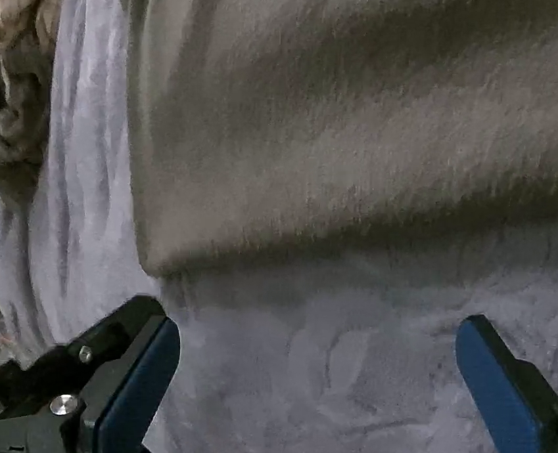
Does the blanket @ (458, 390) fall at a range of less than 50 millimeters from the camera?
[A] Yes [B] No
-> [B]
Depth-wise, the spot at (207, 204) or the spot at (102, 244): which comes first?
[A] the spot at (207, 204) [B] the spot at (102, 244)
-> [A]
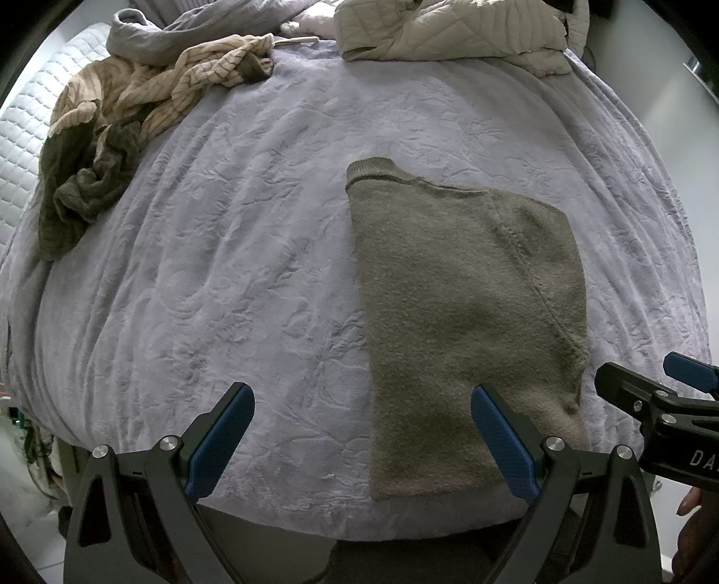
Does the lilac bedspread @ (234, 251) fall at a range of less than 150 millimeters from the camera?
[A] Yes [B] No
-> [B]
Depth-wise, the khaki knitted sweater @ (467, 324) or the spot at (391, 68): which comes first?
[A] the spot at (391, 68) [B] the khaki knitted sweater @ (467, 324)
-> [B]
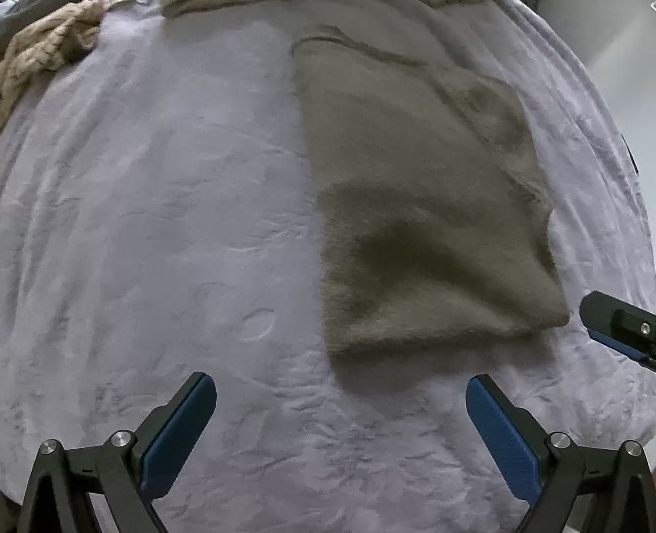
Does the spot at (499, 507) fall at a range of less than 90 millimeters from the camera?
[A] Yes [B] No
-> [B]
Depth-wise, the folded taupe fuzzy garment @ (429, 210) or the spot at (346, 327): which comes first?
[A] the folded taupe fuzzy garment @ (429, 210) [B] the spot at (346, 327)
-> [B]
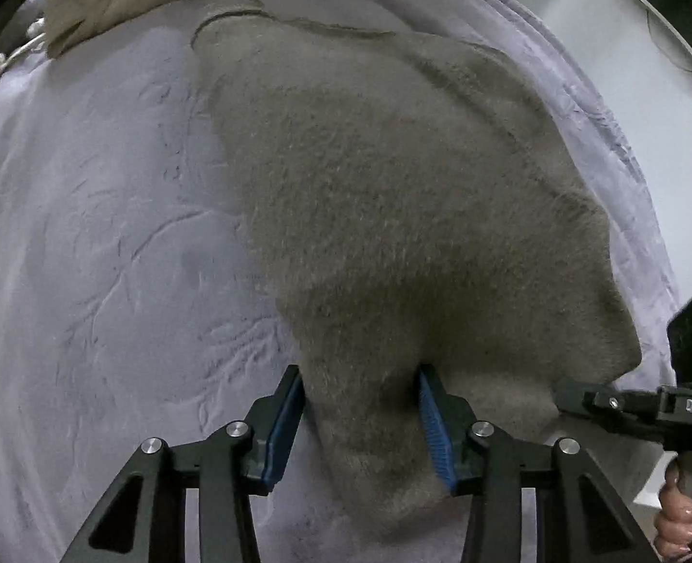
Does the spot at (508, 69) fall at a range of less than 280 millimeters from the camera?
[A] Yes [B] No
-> [A]
